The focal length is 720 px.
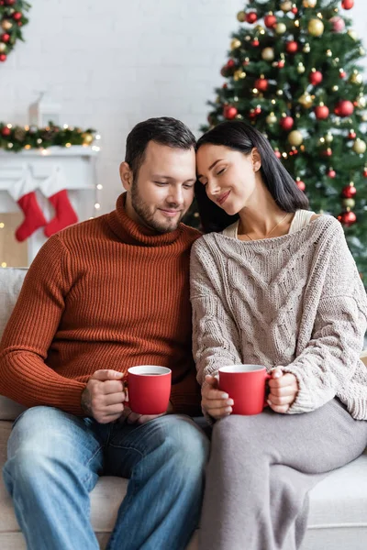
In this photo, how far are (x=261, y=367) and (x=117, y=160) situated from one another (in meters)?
3.33

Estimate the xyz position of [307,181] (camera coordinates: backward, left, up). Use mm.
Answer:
(-3416, -591, 442)

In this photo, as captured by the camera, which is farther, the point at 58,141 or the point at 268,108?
the point at 58,141

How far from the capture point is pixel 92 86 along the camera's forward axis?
4543 millimetres

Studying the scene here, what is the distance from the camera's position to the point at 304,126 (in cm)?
338

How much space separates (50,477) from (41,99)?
11.3ft

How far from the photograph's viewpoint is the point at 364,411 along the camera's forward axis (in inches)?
64.9

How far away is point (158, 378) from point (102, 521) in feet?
1.04

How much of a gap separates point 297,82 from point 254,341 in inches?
81.2

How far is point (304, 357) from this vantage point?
1.59 metres

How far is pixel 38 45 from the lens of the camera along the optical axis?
4.50 meters

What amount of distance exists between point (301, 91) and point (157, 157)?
5.97 ft

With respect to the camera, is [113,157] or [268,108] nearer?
[268,108]

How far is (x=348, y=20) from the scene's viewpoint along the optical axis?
3453mm

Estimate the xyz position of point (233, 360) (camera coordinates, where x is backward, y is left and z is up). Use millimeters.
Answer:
(-1698, -118, -203)

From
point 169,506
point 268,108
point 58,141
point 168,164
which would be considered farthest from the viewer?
point 58,141

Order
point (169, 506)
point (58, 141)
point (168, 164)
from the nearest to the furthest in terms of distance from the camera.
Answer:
point (169, 506), point (168, 164), point (58, 141)

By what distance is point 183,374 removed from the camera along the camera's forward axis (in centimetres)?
187

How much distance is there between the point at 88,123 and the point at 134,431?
129 inches

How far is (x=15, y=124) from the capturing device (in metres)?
4.55

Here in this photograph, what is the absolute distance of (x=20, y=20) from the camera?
4.41m

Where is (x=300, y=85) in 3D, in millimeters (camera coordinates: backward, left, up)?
(-3441, -560, 907)

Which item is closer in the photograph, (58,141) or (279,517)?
(279,517)
